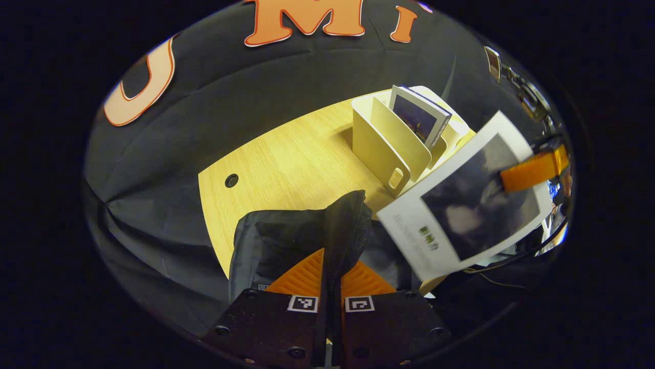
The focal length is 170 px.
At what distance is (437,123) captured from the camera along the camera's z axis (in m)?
0.28

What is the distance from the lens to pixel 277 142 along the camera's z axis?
22.64 inches

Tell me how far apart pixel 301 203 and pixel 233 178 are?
290 mm

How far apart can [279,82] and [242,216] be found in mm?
489

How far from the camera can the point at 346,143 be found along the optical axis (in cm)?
54.3

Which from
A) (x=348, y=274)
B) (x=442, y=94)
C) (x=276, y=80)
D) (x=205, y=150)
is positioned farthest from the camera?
(x=442, y=94)

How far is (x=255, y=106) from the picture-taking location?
0.44 m

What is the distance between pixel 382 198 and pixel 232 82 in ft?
1.88

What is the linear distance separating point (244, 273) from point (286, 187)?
11.80 inches

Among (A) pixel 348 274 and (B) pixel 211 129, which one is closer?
(A) pixel 348 274

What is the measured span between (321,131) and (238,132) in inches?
12.38

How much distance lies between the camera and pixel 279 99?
470 millimetres

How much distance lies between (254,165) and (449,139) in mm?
665

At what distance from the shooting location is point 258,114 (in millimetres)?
489

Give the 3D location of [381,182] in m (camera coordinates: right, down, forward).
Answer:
(0.163, -0.019, 0.463)

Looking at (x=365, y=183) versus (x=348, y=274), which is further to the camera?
(x=365, y=183)

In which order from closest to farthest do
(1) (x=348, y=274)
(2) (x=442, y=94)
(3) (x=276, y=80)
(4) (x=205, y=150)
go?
(1) (x=348, y=274)
(3) (x=276, y=80)
(4) (x=205, y=150)
(2) (x=442, y=94)

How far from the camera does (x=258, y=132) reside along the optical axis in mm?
573

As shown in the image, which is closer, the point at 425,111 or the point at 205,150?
the point at 425,111

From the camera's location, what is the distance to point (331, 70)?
1.424 feet

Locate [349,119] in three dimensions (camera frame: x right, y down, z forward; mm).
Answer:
(92, -311, 601)

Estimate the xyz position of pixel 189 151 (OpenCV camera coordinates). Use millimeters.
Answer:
(-500, -149, 430)

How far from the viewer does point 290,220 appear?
1.158ft
